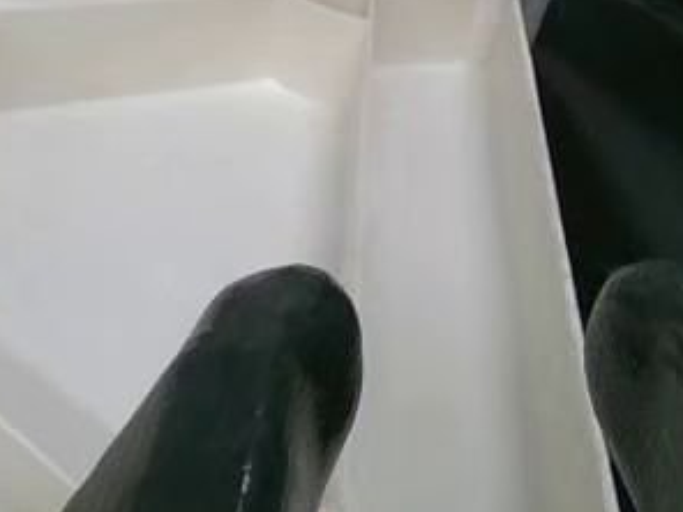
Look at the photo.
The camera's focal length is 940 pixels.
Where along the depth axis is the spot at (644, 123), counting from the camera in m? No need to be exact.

It's roughly 0.36m from the lens.

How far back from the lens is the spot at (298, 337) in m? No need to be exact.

I'd estimate 0.08m.

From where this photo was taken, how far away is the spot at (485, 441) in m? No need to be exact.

Somewhere near 0.19m.

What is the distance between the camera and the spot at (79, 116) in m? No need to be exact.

Estimated at 0.27m.

